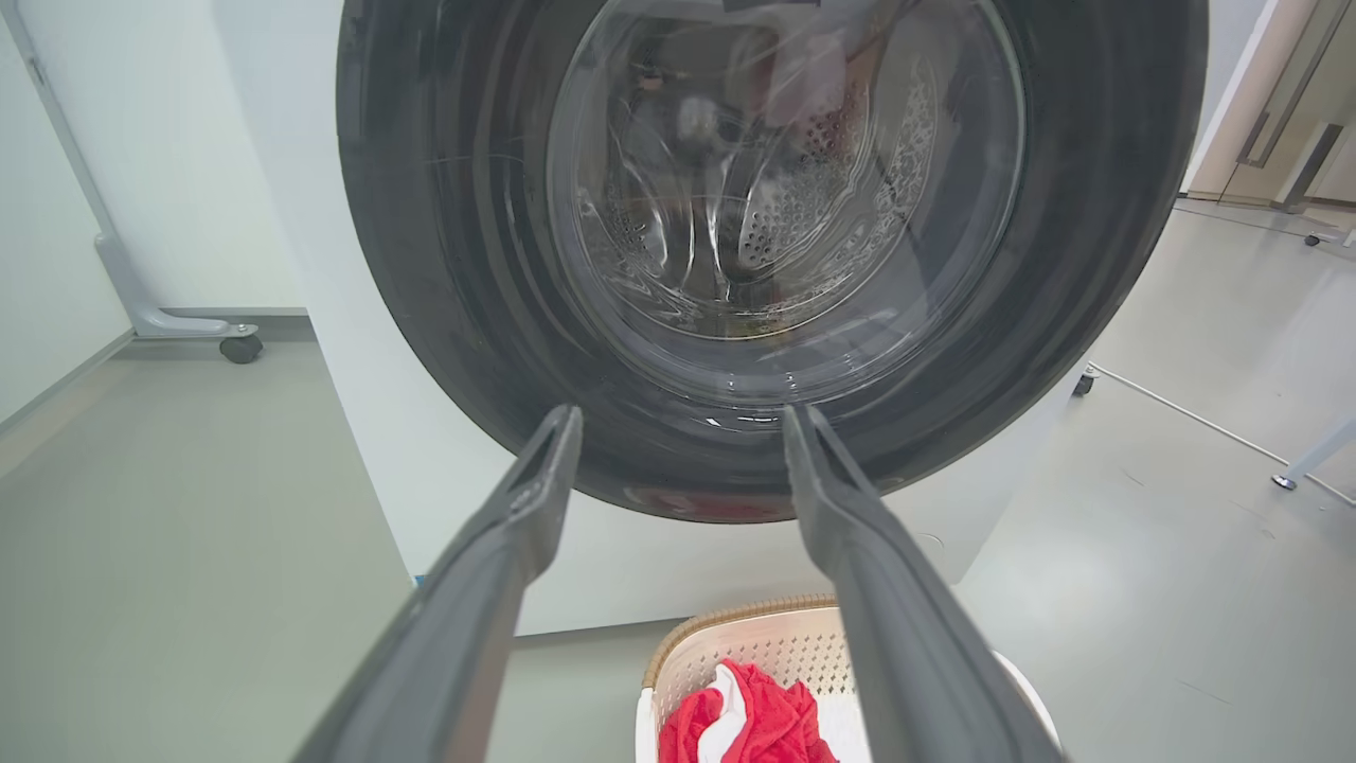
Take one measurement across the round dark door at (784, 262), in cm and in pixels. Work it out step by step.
True size: about 48.9 cm
Opposite edges: (367, 262), (1146, 262)
Size in pixels = 1146 - 367 = 779 px
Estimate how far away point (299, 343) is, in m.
0.996
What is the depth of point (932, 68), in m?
0.303
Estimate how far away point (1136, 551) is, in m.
0.786
